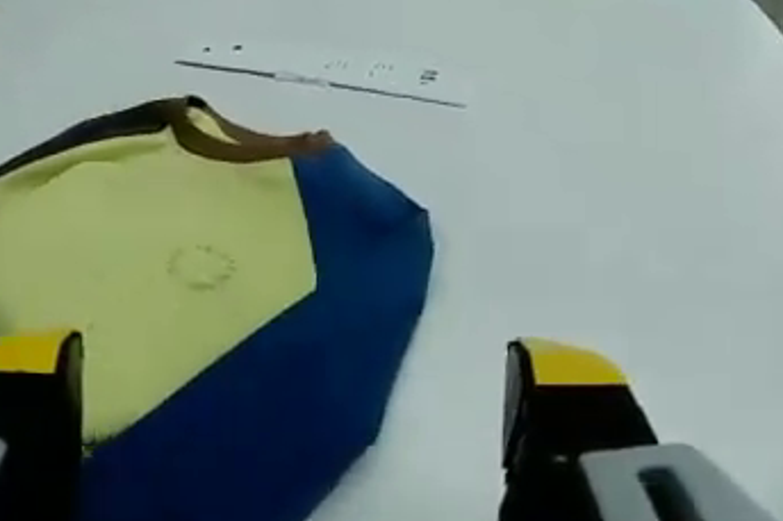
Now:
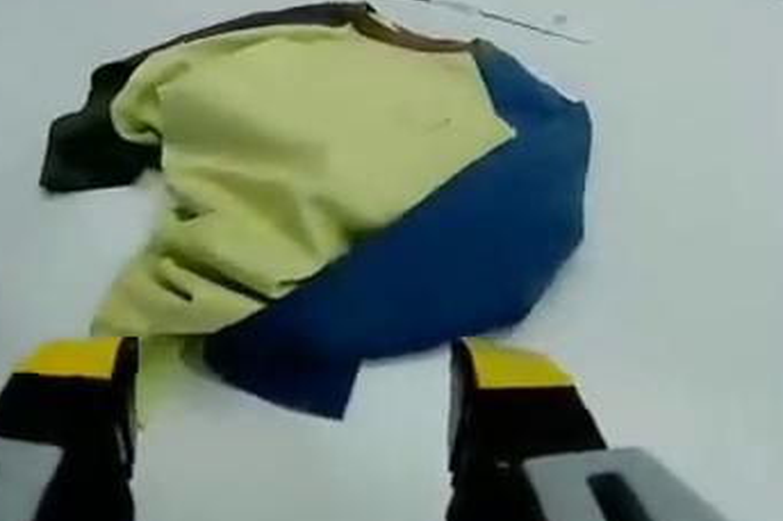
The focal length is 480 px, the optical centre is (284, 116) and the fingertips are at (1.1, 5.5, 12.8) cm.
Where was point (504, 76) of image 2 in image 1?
[330, 184]
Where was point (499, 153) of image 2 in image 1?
[293, 313]
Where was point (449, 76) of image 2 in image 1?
[261, 194]
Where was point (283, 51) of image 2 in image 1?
[91, 176]
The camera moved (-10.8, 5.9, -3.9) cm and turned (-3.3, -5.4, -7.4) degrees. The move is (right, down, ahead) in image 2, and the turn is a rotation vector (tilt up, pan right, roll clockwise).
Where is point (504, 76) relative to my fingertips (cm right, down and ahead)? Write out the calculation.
Match in image 1: (330, 184)
Lens distortion: too large to triangulate
Depth: about 31.9 cm
Right of the camera: about 15.8 cm
Down from the camera: about -2.9 cm
Offset = (right, down, depth) - fingertips = (15.8, -2.9, 31.9) - (1.1, 5.5, 12.8) = (14.7, -8.4, 19.1) cm
If I closed now, would that point be between the fingertips? no
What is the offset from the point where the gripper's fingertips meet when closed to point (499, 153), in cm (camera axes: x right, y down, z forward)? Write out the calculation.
Match in image 1: (293, 313)
Lens distortion: too large to triangulate
Depth: about 23.6 cm
Right of the camera: about 11.4 cm
Down from the camera: about 1.9 cm
Offset = (right, down, depth) - fingertips = (11.4, 1.9, 23.6) - (1.1, 5.5, 12.8) = (10.3, -3.6, 10.8) cm
If I closed now, would that point be between the fingertips? no
